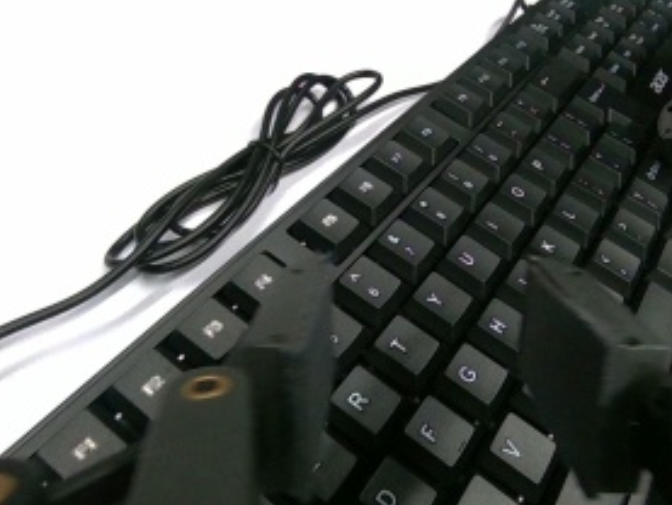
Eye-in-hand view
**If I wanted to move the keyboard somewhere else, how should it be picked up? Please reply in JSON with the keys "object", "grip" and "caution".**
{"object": "keyboard", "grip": "hold it by the edges of its frame and keep it level", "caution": "avoid pressing the keys or tugging on the cable"}

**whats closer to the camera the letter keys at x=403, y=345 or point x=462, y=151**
the letter keys at x=403, y=345

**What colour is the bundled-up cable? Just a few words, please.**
Black

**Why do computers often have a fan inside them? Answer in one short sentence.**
A fan blows away heat so the parts inside don't get too hot.

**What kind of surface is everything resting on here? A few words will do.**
A plain white surface

